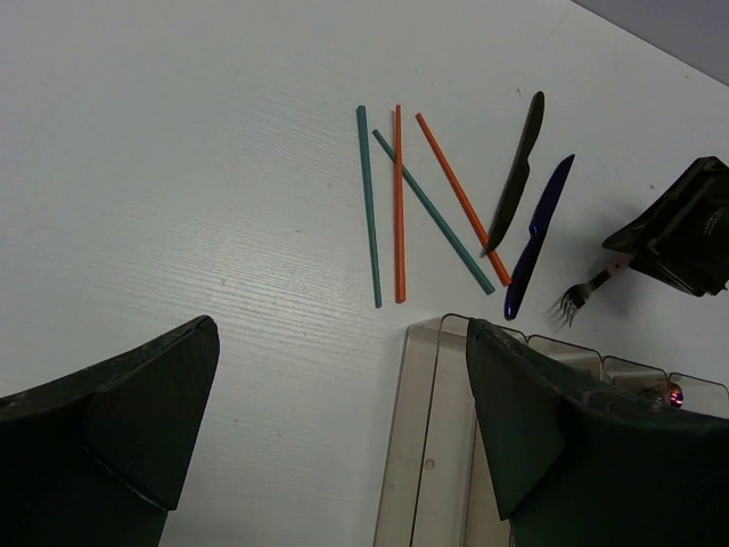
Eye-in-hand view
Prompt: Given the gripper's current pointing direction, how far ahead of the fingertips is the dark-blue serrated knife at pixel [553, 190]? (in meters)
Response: about 0.292 meters

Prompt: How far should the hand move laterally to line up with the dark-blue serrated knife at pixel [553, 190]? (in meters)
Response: right 0.213 meters

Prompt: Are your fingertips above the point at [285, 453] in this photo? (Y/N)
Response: Y

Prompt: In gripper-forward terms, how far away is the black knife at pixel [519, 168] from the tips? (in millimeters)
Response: about 300 millimeters

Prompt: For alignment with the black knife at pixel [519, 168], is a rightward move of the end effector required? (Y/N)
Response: Y

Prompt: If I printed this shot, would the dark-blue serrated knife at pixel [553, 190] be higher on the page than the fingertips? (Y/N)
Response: Y

